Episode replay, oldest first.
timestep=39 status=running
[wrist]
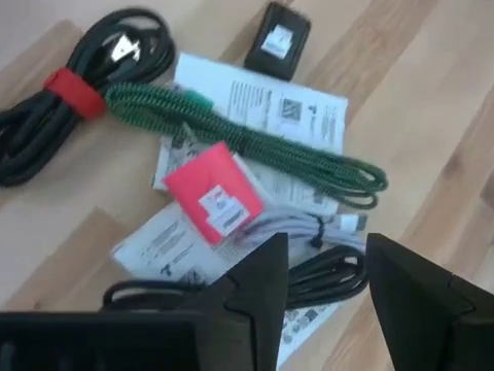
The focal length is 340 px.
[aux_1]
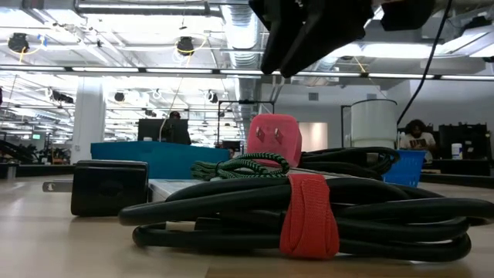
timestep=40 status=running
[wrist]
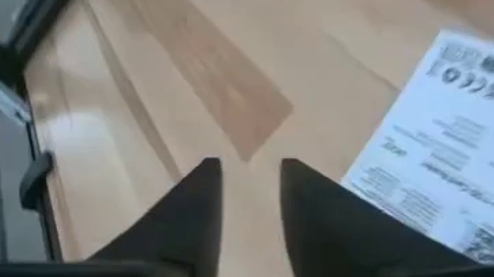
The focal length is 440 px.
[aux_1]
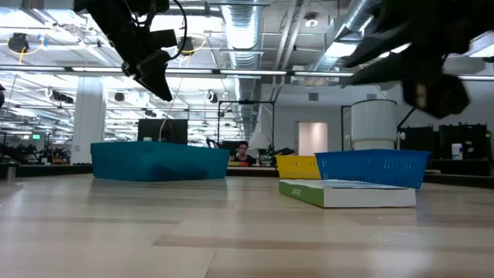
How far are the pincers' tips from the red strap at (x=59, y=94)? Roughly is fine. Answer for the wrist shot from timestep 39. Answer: 157 millimeters.
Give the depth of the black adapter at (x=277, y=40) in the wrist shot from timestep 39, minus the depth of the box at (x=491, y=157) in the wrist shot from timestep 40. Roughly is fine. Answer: 36 millimeters.
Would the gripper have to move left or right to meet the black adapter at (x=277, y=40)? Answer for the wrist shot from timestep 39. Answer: Left.
